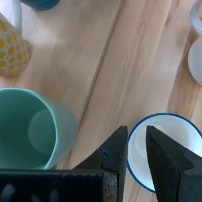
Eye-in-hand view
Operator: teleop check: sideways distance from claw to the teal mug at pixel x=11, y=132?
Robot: left by 13.9 centimeters
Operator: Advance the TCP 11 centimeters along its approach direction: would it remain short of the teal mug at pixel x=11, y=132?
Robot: no
